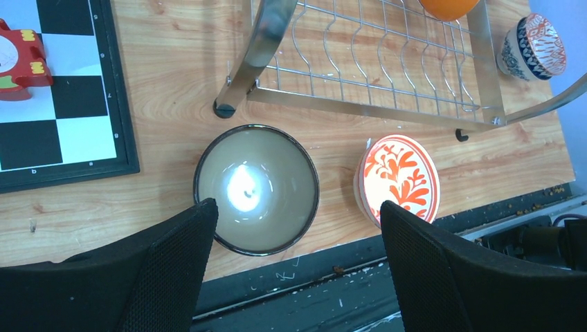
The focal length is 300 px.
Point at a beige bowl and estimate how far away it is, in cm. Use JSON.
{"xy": [255, 171], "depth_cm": 30.3}
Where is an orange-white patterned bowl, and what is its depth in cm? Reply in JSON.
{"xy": [396, 176], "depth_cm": 37.8}
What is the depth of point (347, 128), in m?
0.380
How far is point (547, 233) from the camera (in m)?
0.451
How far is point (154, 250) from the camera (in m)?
0.086
